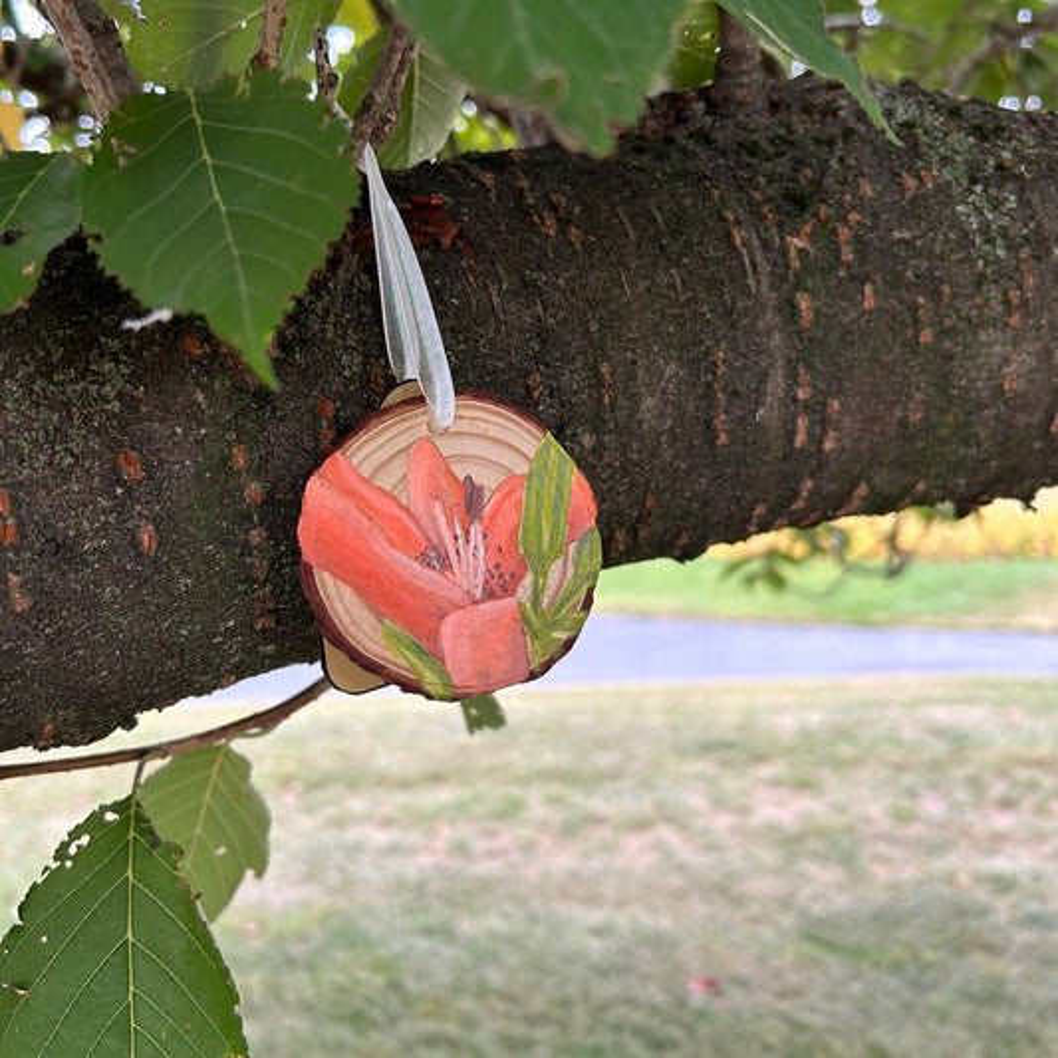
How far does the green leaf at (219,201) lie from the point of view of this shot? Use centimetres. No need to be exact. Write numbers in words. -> forty-one centimetres
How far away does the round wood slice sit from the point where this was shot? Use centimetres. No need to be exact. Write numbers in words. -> forty-nine centimetres
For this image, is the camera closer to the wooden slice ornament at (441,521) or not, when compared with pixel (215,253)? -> no
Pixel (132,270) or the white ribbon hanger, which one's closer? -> pixel (132,270)
